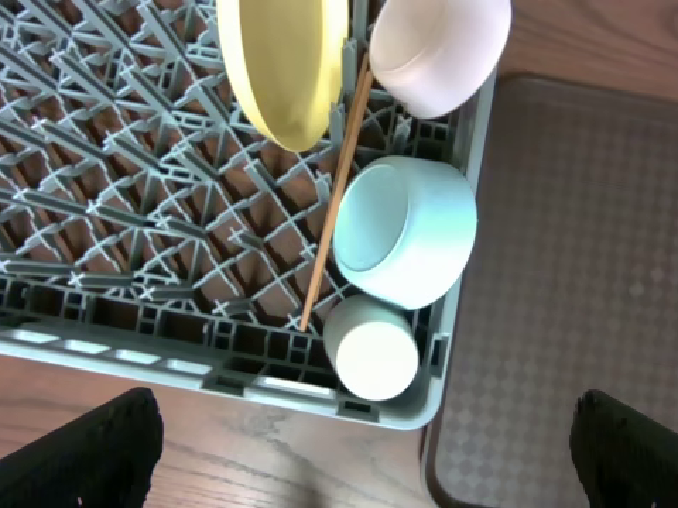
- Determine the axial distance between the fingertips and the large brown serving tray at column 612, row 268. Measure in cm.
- 31.0cm.
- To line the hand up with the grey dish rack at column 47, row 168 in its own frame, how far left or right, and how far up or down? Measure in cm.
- Move 28.8cm left and 4.0cm down.
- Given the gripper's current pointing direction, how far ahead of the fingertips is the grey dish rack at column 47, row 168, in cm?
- The grey dish rack at column 47, row 168: 33.7cm.
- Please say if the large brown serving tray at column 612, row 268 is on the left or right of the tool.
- I'm going with right.
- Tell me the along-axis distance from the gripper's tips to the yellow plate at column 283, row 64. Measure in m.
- 0.308m along the approach axis.
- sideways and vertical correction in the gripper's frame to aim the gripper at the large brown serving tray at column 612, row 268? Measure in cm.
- Move 23.6cm right and 12.9cm down.
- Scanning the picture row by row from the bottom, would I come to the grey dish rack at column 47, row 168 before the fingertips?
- No.
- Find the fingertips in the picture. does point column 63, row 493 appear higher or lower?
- Point column 63, row 493 is lower in the picture.
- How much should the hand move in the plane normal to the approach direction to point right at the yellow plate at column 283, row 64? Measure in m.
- Move 0.060m left and 0.049m up.
